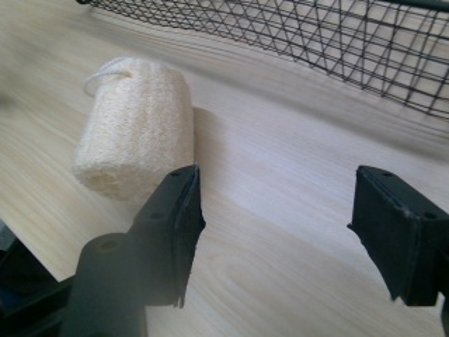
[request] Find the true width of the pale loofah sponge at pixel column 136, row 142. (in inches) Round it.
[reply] 2 in.
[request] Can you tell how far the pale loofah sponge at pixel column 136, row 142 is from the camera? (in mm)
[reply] 157 mm.
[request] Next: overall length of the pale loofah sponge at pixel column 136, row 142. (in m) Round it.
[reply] 0.08 m.
